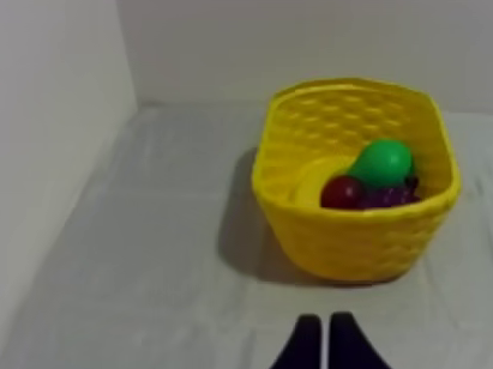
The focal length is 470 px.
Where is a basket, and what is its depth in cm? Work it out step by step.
Pixel: (355, 235)
Endpoints: (251, 180), (461, 180)
Size in the image = 461 - 251 = 210 px
Actual size: about 18.9 cm
Distance from the camera = focal length * actual size / size in the image = 470 * 18.9 / 210 = 42.3 cm
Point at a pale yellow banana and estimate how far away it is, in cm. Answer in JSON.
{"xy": [313, 181], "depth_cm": 55.0}
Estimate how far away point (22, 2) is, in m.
0.398
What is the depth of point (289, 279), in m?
0.456
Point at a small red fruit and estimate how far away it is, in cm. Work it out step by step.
Pixel: (341, 193)
Endpoints: (322, 192), (362, 192)
Size in the image = 362 - 322 = 40 px
Actual size: about 4.3 cm
Distance from the camera = focal length * actual size / size in the image = 470 * 4.3 / 40 = 50.5 cm
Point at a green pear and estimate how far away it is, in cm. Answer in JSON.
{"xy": [382, 163], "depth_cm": 49.7}
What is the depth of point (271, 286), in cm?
44.9
